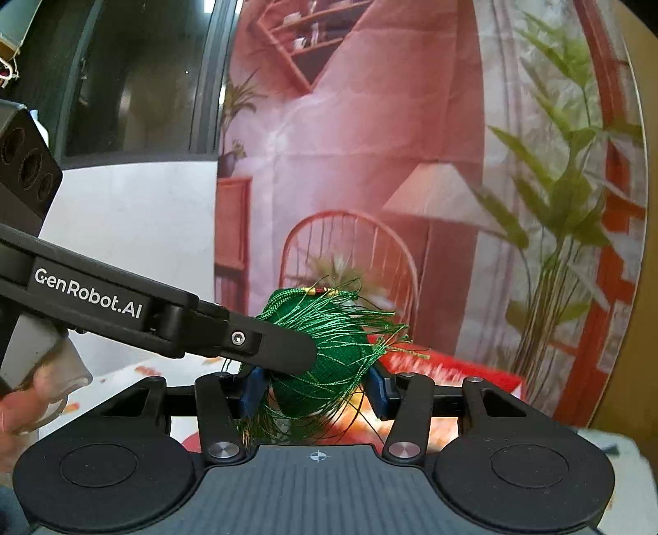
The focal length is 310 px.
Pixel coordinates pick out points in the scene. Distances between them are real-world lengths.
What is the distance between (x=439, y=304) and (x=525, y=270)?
212mm

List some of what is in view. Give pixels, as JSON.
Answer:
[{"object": "small gold bead", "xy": [317, 291]}]

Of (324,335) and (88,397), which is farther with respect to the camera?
(88,397)

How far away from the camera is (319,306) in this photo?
0.460 ft

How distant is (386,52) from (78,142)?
136.8 cm

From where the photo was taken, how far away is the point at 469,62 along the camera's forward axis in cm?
47.5

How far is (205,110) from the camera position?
46.94 inches

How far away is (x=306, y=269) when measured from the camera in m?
0.841

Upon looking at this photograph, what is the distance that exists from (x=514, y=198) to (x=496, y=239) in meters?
0.093

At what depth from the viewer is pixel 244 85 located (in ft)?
2.822

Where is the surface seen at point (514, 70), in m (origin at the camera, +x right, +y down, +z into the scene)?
(0.422, -0.460, 0.422)

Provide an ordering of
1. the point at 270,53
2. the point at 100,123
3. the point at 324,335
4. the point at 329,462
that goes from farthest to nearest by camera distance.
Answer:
the point at 100,123
the point at 270,53
the point at 324,335
the point at 329,462

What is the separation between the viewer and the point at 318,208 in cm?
78.3

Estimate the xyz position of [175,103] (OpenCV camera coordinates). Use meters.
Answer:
(-0.655, -0.861, 1.143)

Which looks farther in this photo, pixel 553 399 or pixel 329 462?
pixel 553 399

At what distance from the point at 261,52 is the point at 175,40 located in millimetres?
725

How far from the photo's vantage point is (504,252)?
537 mm

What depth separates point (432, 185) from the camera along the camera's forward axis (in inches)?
23.62
